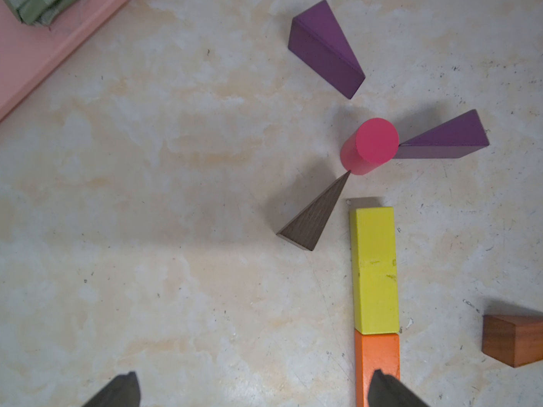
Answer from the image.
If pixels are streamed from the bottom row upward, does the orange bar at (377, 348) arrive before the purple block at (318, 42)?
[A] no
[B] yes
B
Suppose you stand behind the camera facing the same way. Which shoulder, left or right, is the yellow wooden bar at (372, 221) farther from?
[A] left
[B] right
A
